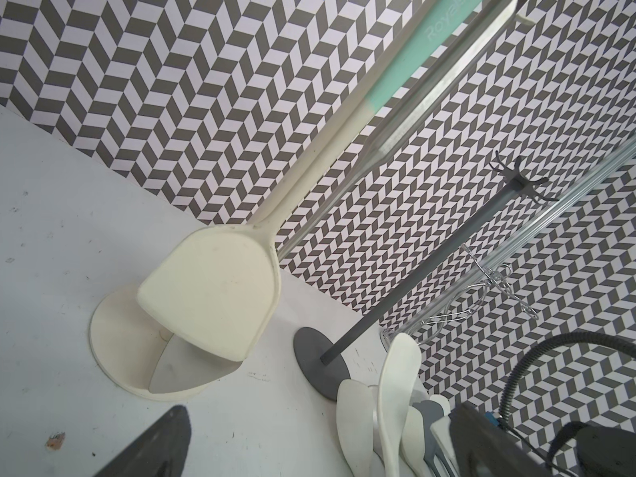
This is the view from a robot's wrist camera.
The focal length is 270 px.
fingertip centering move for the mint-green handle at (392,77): 2.0 inches right and 4.2 inches up
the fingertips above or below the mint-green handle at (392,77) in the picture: below
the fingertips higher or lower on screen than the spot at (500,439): higher
